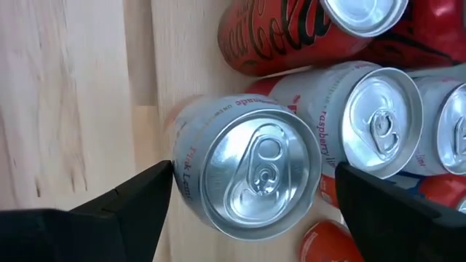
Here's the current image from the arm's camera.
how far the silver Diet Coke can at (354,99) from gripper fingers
Estimated at 55 millimetres.

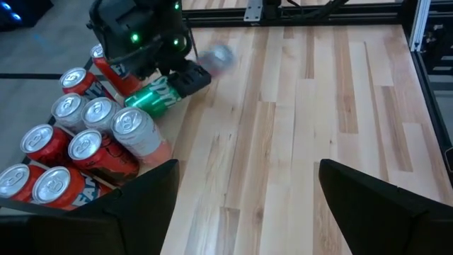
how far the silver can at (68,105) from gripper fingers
Estimated at 426 millimetres.

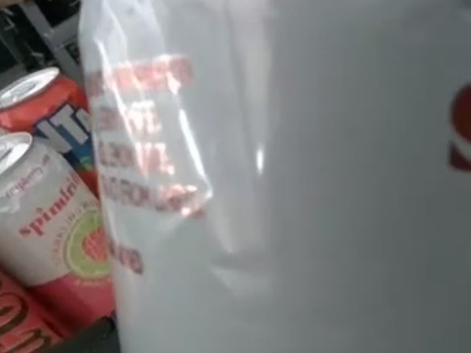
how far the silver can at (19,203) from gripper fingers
Estimated at 189 millimetres.

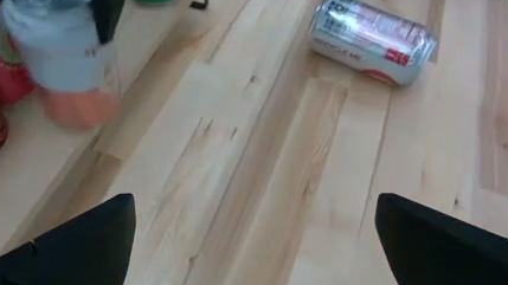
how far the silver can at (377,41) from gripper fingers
Estimated at 340 millimetres.

